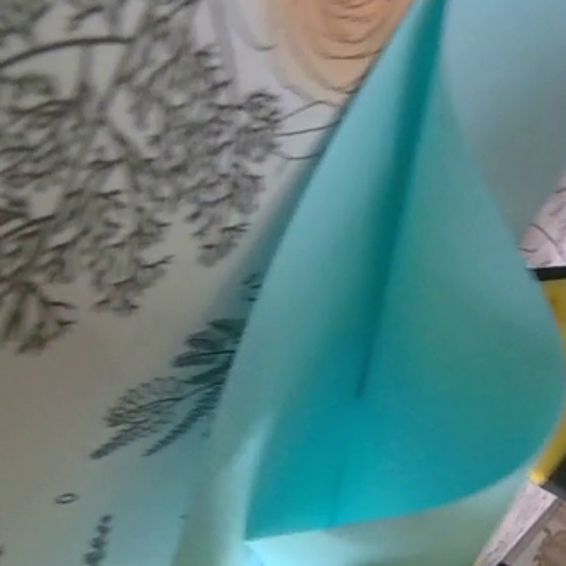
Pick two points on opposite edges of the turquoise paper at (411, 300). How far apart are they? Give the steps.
Real size ≈ 4.5 cm
Opposite edges: (276, 251), (563, 356)
Apparent size = sqrt((563 - 276)^2 + (356 - 251)^2) = 306 px
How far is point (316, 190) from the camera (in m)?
0.099
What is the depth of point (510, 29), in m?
0.123
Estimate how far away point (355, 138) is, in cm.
10.0
